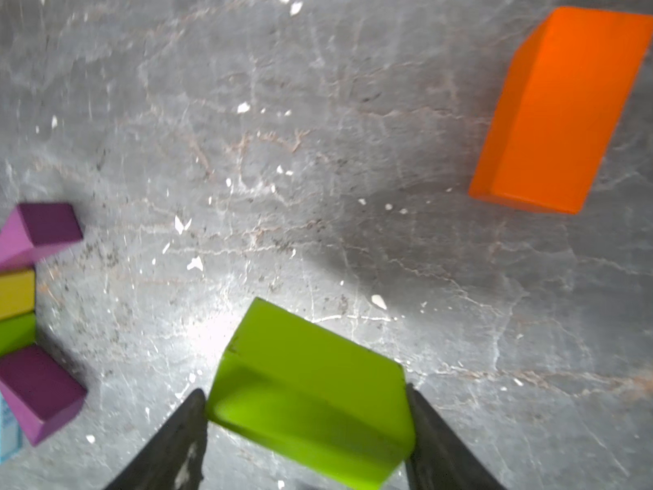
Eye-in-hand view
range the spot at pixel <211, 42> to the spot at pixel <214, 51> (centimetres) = 0.5
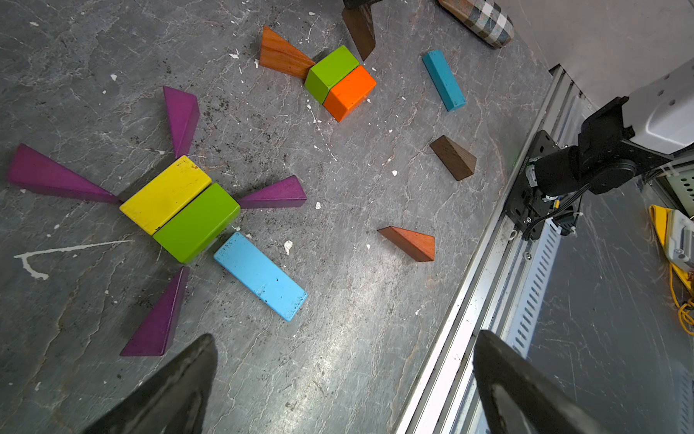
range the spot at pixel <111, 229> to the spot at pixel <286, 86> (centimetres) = 21.2
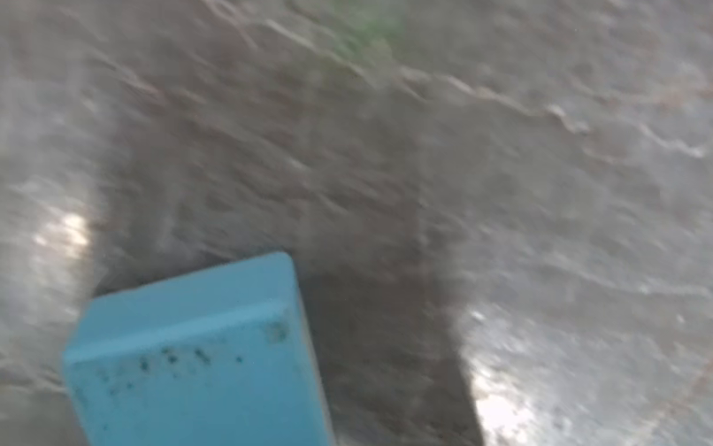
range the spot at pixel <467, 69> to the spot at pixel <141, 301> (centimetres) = 4.9
